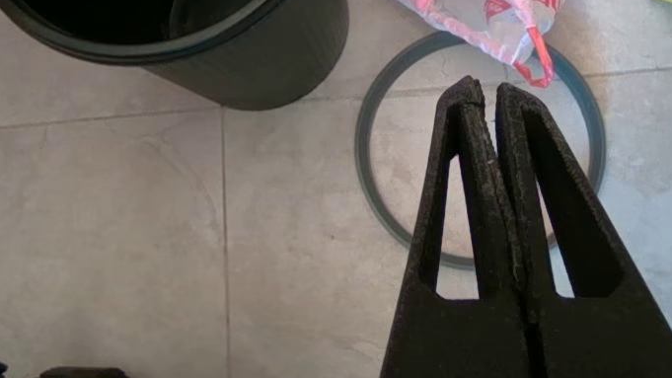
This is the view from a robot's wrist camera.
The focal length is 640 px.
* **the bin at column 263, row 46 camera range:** 48 centimetres
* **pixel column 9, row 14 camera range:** 47 centimetres
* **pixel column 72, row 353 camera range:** 71 centimetres
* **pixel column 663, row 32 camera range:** 62 centimetres
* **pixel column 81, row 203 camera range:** 72 centimetres
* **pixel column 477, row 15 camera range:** 58 centimetres
